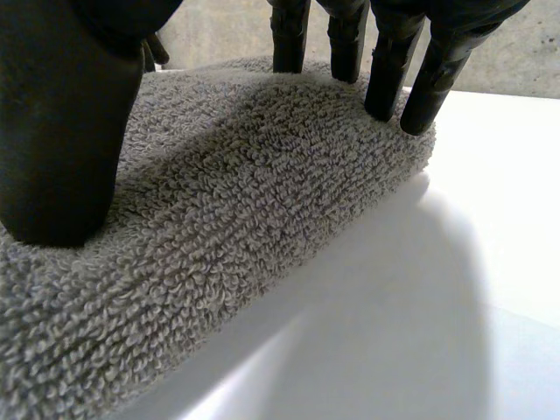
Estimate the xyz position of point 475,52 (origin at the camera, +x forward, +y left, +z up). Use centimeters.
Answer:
(53.2, -31.0, 24.2)

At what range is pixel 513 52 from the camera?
50.9 centimetres

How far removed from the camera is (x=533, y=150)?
0.35 meters

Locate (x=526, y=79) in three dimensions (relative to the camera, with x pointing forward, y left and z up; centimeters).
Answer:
(51.3, -37.5, 19.3)

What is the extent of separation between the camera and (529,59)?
502mm

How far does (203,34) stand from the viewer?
30.43 inches

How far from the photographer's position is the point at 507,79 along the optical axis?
0.53 m

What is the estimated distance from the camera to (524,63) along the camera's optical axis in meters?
0.51

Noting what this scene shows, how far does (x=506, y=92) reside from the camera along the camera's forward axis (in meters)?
0.53

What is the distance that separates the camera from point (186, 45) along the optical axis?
2.652 ft

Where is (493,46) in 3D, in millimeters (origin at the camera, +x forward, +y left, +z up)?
(518, -330, 244)

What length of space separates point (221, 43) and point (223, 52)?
18 millimetres

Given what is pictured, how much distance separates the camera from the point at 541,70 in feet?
1.64
